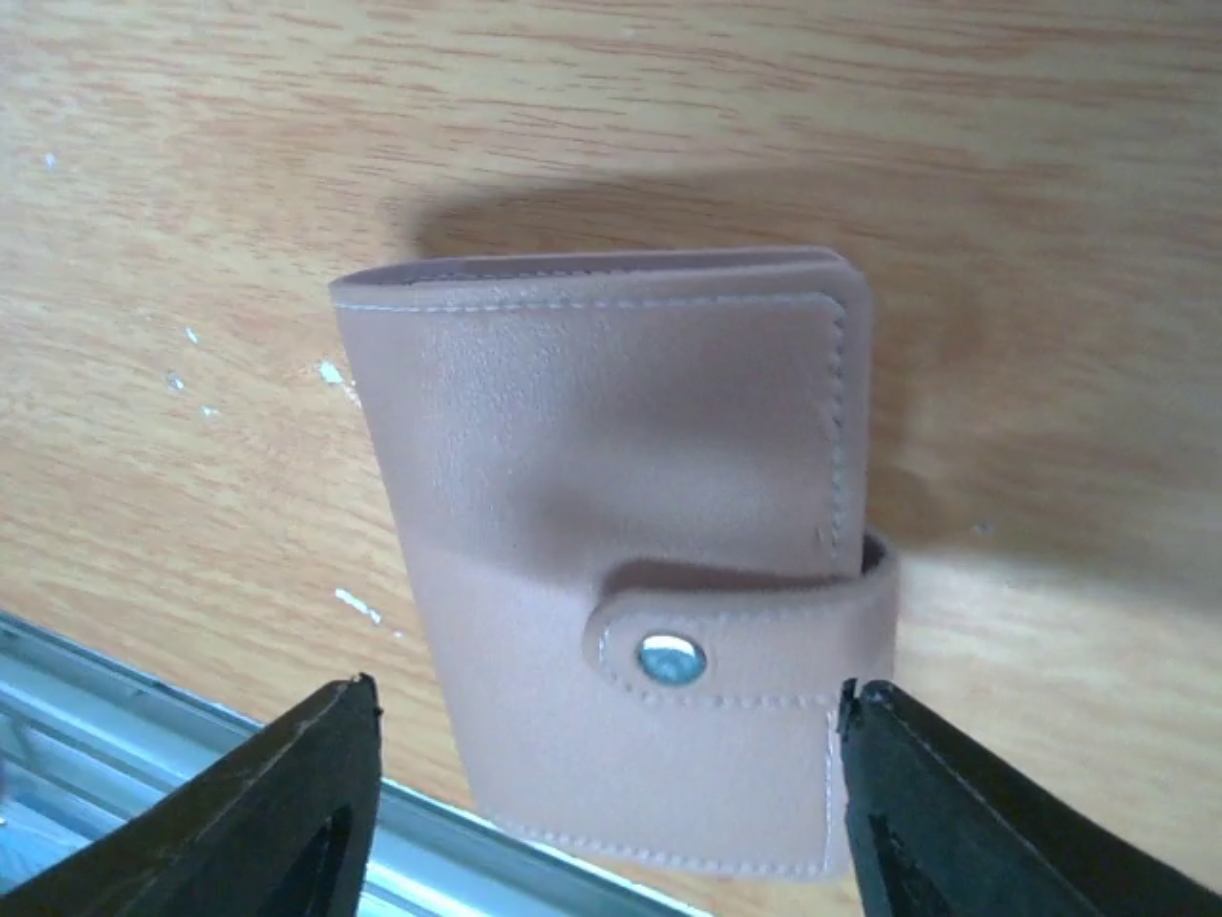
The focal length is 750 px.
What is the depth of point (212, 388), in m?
0.153
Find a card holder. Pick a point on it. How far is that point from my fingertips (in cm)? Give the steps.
Where the fingertips would meet: at (610, 719), depth ~ 9.5 cm
Card holder: at (629, 554), depth ~ 10.3 cm
Ahead = object depth - fingertip depth = 10.3 - 9.5 = 0.8 cm
Right of the fingertips ~ 0.3 cm
Down from the fingertips ~ -2.0 cm
Straight-line distance = sqrt(ahead**2 + right**2 + down**2) = sqrt(0.8**2 + 0.3**2 + (-2.0)**2) = 2.2 cm
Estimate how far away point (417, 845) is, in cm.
21.2
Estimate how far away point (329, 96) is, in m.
0.115
